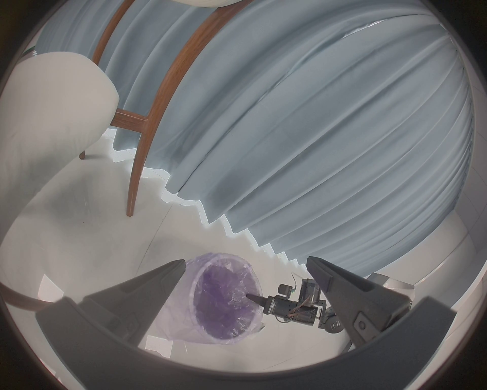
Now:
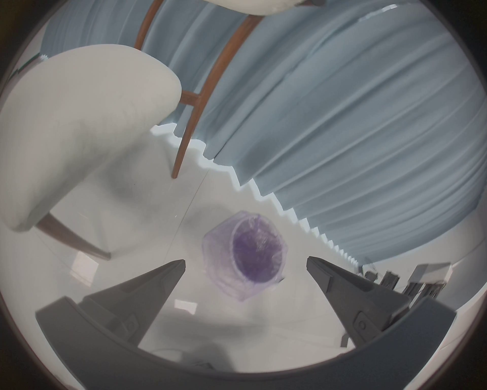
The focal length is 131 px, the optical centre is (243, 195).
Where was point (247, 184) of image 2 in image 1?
[218, 220]
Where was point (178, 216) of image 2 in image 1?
[133, 264]
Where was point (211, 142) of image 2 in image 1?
[175, 172]
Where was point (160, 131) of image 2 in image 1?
[119, 158]
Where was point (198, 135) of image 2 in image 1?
[161, 164]
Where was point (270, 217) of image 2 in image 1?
[244, 254]
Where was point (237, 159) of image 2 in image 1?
[205, 192]
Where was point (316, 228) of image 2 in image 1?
[294, 260]
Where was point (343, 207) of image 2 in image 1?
[322, 235]
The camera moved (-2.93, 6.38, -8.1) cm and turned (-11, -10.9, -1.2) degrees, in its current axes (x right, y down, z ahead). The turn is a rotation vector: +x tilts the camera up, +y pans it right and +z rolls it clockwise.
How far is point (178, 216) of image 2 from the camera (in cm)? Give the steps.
Same point in image 1: (133, 264)
Lens distortion: too large to triangulate
Depth by eye ≈ 51.1 cm
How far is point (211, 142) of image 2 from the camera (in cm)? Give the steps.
Same point in image 1: (175, 172)
Lens distortion: too large to triangulate
Depth by eye ≈ 61.5 cm
